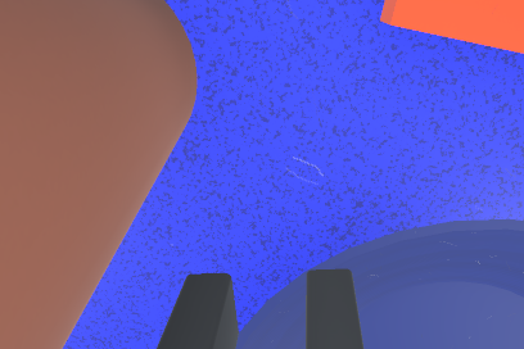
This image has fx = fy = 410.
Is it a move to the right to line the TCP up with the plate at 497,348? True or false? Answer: true
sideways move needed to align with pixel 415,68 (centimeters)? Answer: 4cm to the right
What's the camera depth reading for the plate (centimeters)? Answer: 15cm
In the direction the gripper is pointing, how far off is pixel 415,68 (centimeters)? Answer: 4cm
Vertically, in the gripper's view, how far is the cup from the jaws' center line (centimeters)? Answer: 5cm up
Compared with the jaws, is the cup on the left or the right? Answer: left
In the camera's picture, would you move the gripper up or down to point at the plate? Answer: down
